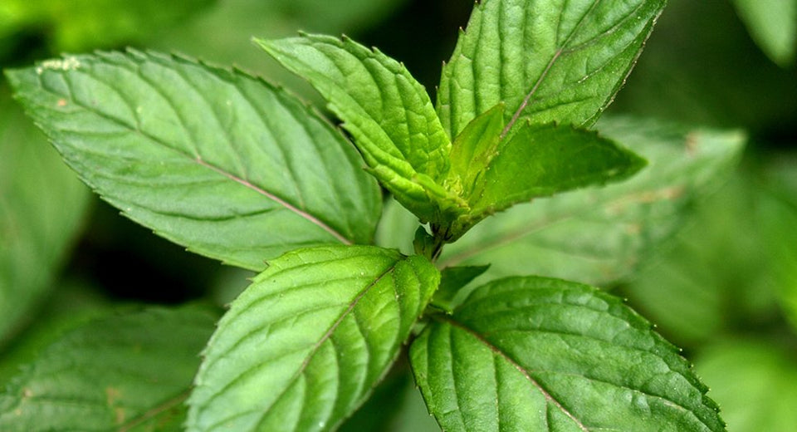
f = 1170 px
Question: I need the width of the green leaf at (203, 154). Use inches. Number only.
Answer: 0.9

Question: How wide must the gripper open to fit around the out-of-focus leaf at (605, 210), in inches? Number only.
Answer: 0.8

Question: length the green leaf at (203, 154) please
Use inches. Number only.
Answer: 2.0

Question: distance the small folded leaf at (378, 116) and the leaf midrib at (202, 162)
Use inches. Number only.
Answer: 1.0

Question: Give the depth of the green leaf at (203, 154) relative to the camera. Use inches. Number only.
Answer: 5.8

